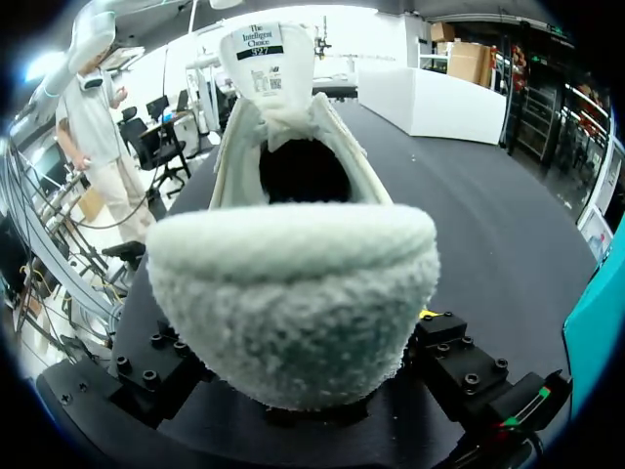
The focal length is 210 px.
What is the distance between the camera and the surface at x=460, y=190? I'd estimate 21.0 cm.
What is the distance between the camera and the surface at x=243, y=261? I'd estimate 3.7 cm.
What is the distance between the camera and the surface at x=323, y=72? I'd estimate 303.0 cm.
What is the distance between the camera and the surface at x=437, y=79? I'd estimate 25.8 cm.
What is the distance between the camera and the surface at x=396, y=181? I'd estimate 22.7 cm.
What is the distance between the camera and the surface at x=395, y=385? I'd estimate 8.5 cm.
